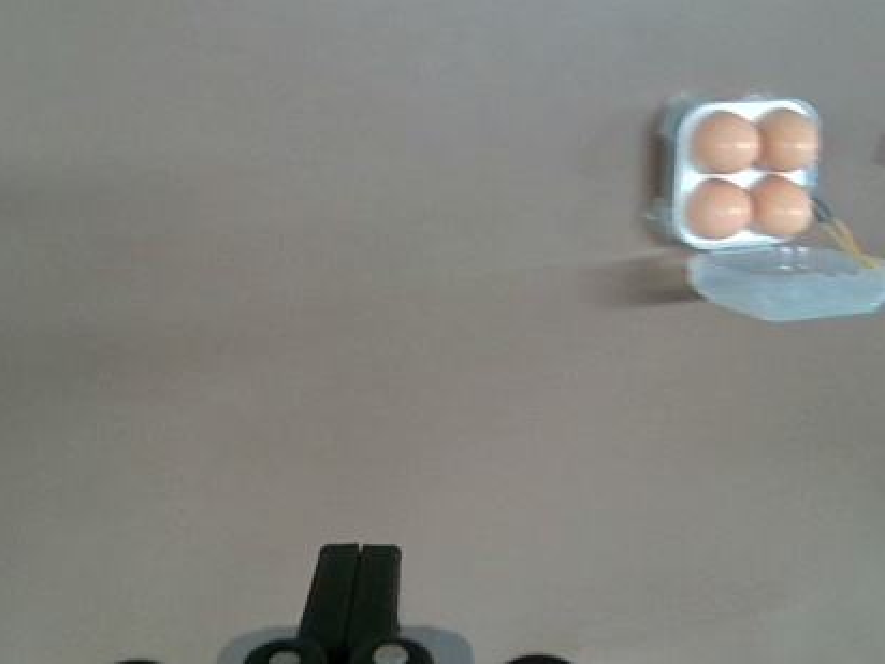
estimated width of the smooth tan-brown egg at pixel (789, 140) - 0.040 meters.
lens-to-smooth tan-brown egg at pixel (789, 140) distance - 0.550 meters.
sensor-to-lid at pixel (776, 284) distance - 0.510 meters.
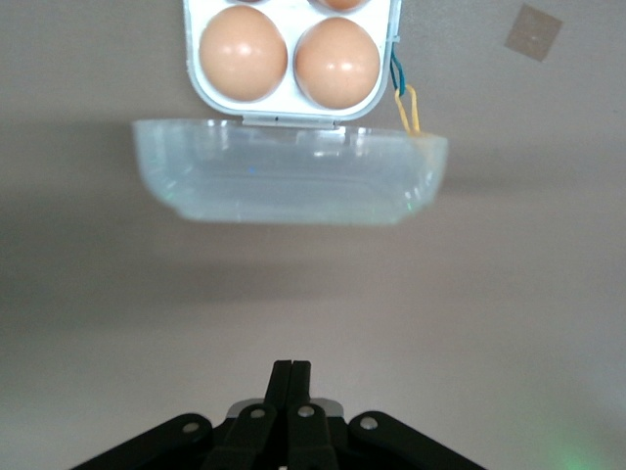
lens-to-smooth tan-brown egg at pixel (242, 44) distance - 0.171 meters.
